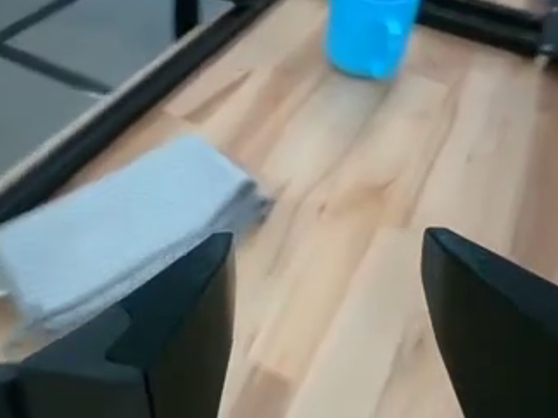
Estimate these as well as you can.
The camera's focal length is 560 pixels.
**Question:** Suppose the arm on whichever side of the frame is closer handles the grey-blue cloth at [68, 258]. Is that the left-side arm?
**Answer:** yes

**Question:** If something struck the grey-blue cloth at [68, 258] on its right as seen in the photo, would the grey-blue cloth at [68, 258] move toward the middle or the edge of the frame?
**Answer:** the edge

